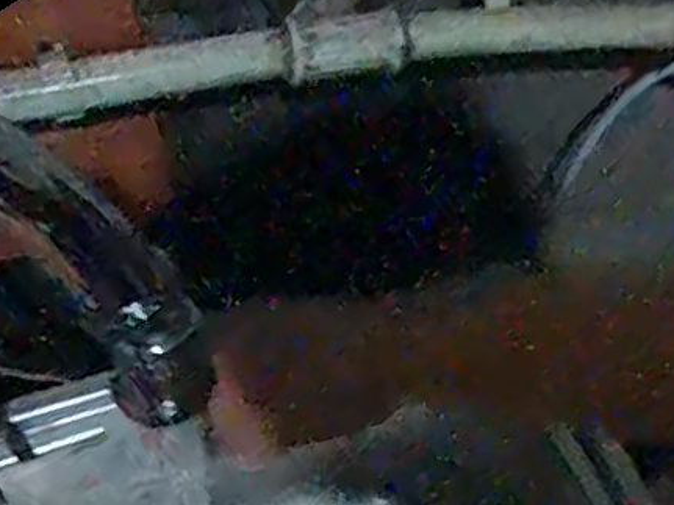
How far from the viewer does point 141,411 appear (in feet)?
2.107

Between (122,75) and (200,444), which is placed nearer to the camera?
(122,75)

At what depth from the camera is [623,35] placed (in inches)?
20.73

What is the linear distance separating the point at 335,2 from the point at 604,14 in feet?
0.516

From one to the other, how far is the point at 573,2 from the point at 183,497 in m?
0.408

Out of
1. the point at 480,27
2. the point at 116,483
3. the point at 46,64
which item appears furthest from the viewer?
the point at 116,483

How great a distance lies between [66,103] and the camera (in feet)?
1.463

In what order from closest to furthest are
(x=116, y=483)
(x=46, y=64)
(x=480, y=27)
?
(x=46, y=64) < (x=480, y=27) < (x=116, y=483)

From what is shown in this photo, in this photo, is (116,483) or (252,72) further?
(116,483)

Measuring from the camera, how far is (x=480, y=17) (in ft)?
1.629

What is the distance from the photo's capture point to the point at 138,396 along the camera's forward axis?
64.3 centimetres

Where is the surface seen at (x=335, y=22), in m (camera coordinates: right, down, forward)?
(-0.001, -0.117, 0.473)

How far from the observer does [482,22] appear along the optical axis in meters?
0.498

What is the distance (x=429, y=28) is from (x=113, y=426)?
1.136 feet

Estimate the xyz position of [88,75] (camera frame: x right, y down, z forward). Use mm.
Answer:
(-119, -84, 449)

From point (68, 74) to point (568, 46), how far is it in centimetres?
27.1

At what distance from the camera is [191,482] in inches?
25.17

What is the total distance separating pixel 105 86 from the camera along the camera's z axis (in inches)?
17.73

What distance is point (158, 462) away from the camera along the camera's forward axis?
0.638 metres

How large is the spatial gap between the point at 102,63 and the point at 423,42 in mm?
162

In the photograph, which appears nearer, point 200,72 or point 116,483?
point 200,72

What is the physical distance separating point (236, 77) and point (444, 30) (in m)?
0.113

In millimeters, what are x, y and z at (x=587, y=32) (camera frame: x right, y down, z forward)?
(142, -125, 521)
